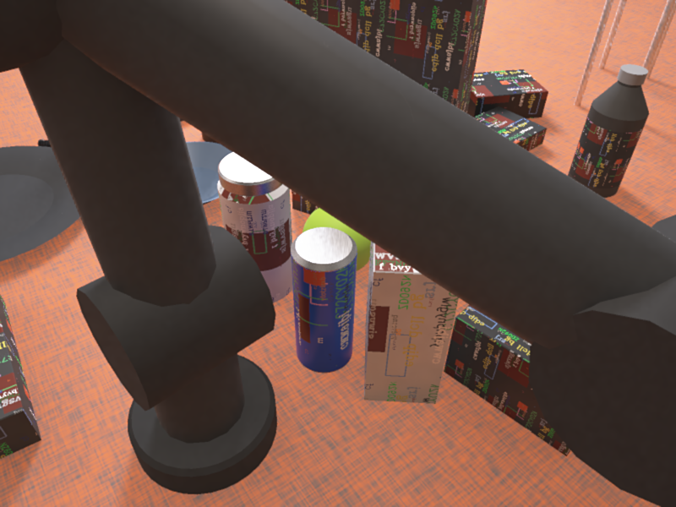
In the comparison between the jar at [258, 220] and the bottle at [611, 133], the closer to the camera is the jar.
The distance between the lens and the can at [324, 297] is 44.4 centimeters.
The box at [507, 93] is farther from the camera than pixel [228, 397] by 45.5 centimeters.
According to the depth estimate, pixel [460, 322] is 46.5 centimeters from the camera.
